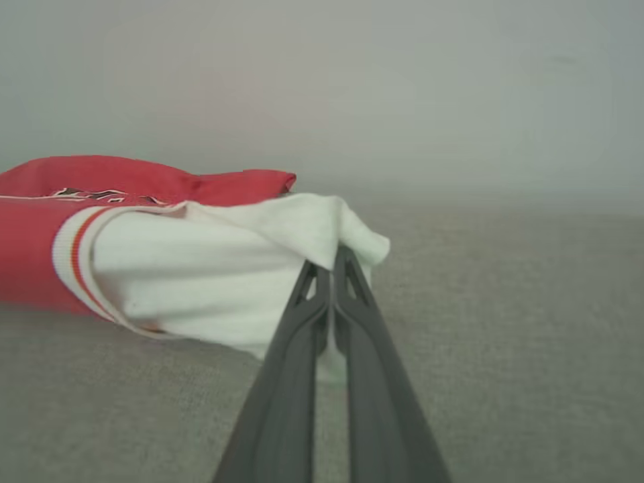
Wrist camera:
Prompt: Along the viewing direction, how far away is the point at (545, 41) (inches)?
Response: Around 11.2 in.

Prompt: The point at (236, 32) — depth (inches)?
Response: Around 12.7 in.

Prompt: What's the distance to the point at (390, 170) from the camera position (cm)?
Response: Around 40.7 cm.

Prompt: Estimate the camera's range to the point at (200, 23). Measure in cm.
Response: Approximately 32.3 cm.

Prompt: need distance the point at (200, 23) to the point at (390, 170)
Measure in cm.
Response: Best guess: 26.1 cm.

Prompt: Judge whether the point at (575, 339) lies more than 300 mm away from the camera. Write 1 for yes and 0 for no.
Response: 0

